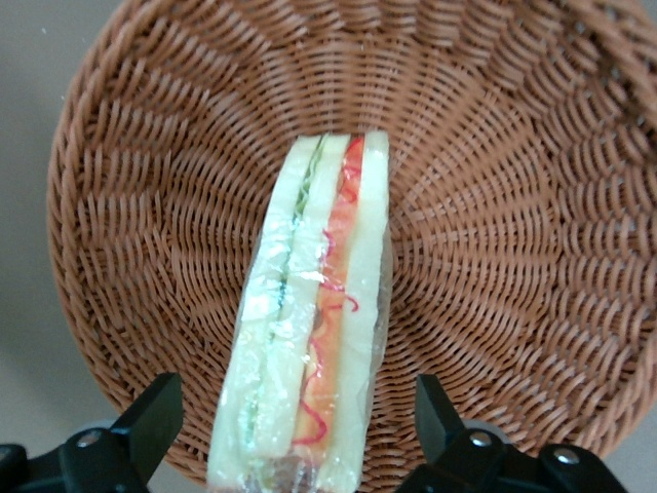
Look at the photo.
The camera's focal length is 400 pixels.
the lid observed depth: no lid visible
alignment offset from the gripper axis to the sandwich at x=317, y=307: right: 0.7cm, up: 3.8cm
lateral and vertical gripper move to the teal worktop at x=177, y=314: teal worktop not found
